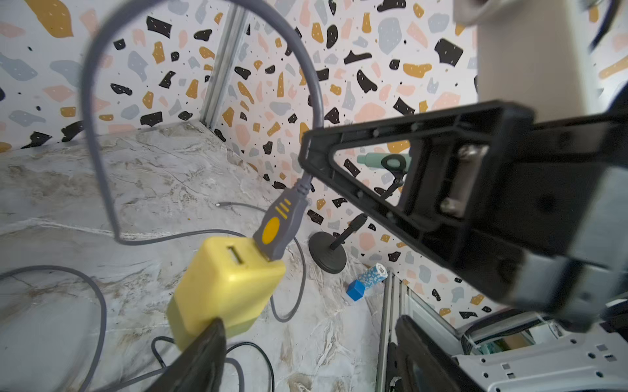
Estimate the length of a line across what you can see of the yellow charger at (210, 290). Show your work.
Actual size ~ 3.8 cm
Edges: (183, 274), (256, 318)
Apparent size = sqrt((256 - 183)**2 + (318 - 274)**2) = 85 px
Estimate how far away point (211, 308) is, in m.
0.085
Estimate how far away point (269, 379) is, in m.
0.337
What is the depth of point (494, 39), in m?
0.103
